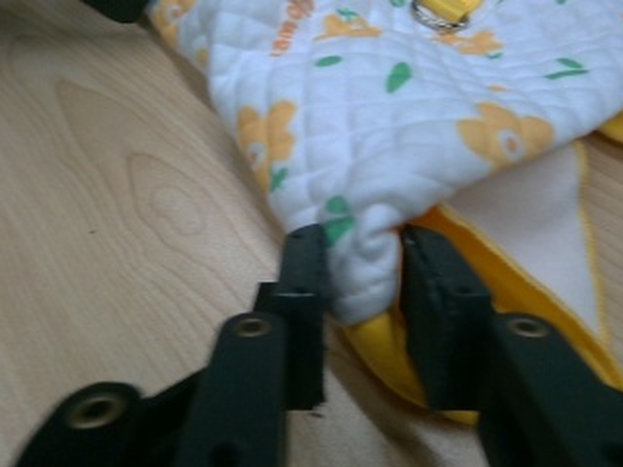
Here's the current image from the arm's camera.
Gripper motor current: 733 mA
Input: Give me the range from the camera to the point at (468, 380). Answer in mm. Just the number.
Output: 74
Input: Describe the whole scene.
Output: A black gripper is pinching a quilted white cloth item printed with orange flowers and green leaves. The item has yellow edging and lies on a light wood-grain surface. A metal ring and a bit of yellow are visible near the top of the photo.
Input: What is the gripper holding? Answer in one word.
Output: Fabric
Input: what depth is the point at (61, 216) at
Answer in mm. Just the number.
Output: 139
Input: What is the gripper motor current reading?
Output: It reads 733 mA.
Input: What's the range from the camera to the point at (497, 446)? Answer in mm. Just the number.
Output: 67
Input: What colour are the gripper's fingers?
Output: The gripper's fingers are black.
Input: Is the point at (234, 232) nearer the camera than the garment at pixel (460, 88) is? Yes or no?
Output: no
